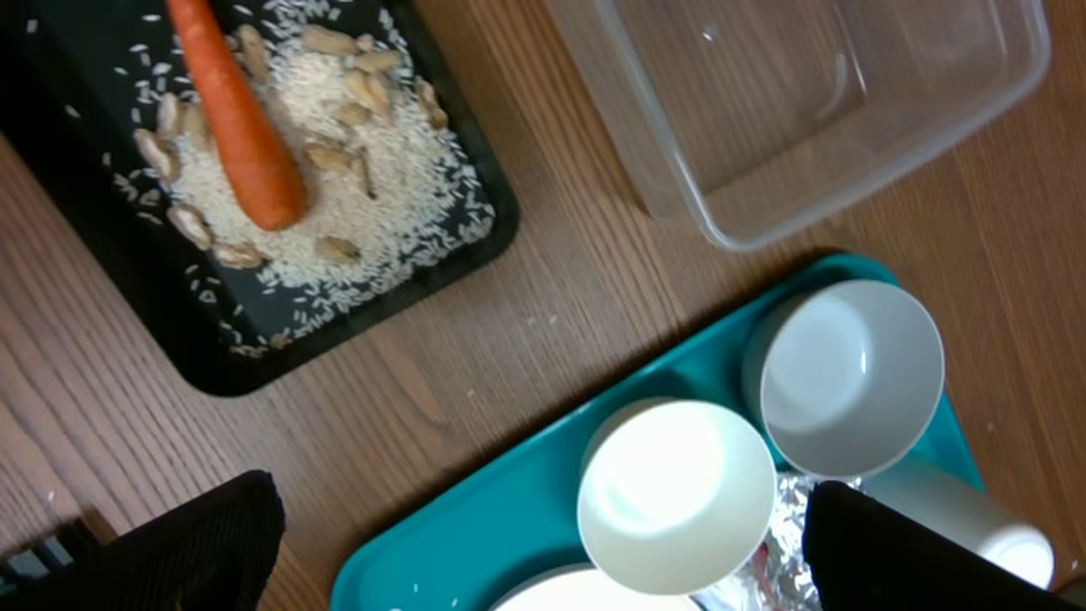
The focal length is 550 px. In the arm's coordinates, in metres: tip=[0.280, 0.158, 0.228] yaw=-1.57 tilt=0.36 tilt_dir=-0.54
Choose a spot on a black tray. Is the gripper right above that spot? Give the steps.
Black tray: at (58, 60)
Where the gripper would land: (467, 303)
Gap right in the picture ≈ -0.199 m
Gap up in the picture ≈ 0.124 m
Picture right, in the arm's axes = (cos(yaw), sin(yaw)) = (cos(-1.57), sin(-1.57)) = (0.001, -1.000)
Picture up, in the arm's axes = (-sin(yaw), cos(yaw)) = (1.000, 0.001)
Move = gap right × picture right + gap up × picture up = -0.199 × (0.001, -1.000) + 0.124 × (1.000, 0.001) = (0.124, 0.199) m
Target = tip + move = (0.280, 0.158) + (0.124, 0.199) = (0.404, 0.357) m
Length of the move = √(0.124² + 0.199²) = 0.234 m
Lined up (within 0.02 m)? 0.234 ≥ 0.02, so no
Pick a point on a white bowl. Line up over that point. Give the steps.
White bowl: at (842, 364)
Where the gripper would land: (467, 303)
Gap right in the picture ≈ 0.244 m
Gap up in the picture ≈ -0.042 m
Picture right, in the arm's axes = (cos(yaw), sin(yaw)) = (cos(-1.57), sin(-1.57)) = (0.001, -1.000)
Picture up, in the arm's axes = (-sin(yaw), cos(yaw)) = (1.000, 0.001)
Move = gap right × picture right + gap up × picture up = 0.244 × (0.001, -1.000) + (-0.042) × (1.000, 0.001) = (-0.042, -0.244) m
Target = tip + move = (0.280, 0.158) + (-0.042, -0.244) = (0.238, -0.086) m
Length of the move = √((-0.042)² + (-0.244)²) = 0.248 m
Already lined up (within 0.02 m)? 0.248 ≥ 0.02, so no
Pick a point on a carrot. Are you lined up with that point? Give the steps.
Carrot: at (258, 162)
Where the gripper would land: (467, 303)
Gap right in the picture ≈ -0.101 m
Gap up in the picture ≈ 0.075 m
Picture right, in the arm's axes = (cos(yaw), sin(yaw)) = (cos(-1.57), sin(-1.57)) = (0.001, -1.000)
Picture up, in the arm's axes = (-sin(yaw), cos(yaw)) = (1.000, 0.001)
Move = gap right × picture right + gap up × picture up = -0.101 × (0.001, -1.000) + 0.075 × (1.000, 0.001) = (0.075, 0.101) m
Target = tip + move = (0.280, 0.158) + (0.075, 0.101) = (0.355, 0.259) m
Length of the move = √(0.075² + 0.101²) = 0.126 m
Lined up (within 0.02 m)? 0.126 ≥ 0.02, so no
